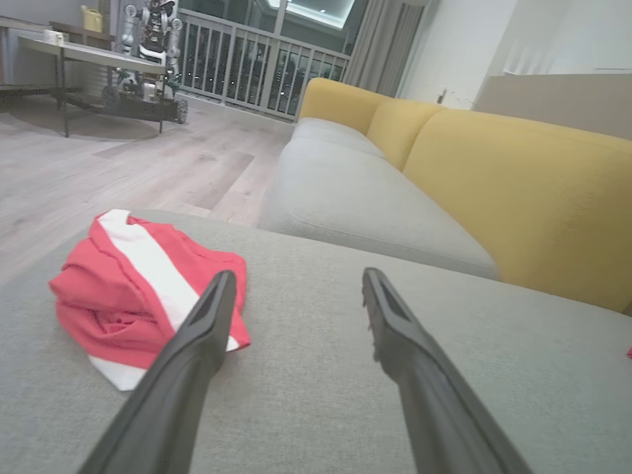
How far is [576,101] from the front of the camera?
112.2 centimetres

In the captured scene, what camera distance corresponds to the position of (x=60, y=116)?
1.849m

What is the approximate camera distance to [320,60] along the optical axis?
10.772 ft

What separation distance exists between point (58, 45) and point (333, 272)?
1897 millimetres

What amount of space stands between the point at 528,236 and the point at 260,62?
3.292 metres

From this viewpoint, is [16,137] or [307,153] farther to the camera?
[16,137]

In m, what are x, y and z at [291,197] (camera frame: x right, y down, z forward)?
(-0.062, -0.097, 0.779)

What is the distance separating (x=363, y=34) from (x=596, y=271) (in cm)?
309.4

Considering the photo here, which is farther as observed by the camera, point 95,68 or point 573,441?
point 95,68

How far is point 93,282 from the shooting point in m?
0.235

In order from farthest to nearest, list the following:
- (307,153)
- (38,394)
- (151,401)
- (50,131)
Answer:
(50,131)
(307,153)
(38,394)
(151,401)

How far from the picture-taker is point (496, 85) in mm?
1624

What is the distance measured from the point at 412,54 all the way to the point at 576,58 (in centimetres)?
178.0

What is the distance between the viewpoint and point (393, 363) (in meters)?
0.082

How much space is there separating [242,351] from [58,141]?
1874mm

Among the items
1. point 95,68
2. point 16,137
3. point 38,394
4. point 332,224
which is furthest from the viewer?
point 95,68

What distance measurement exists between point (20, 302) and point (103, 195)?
112.3 centimetres

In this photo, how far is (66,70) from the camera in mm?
2238

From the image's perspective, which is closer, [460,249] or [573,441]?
[573,441]

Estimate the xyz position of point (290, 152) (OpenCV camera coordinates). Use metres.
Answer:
(-0.104, -0.338, 1.269)

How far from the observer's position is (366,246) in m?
0.719

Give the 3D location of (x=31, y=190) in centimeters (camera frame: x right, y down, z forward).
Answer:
(-104.5, -17.0, 108.3)

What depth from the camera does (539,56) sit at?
1631mm
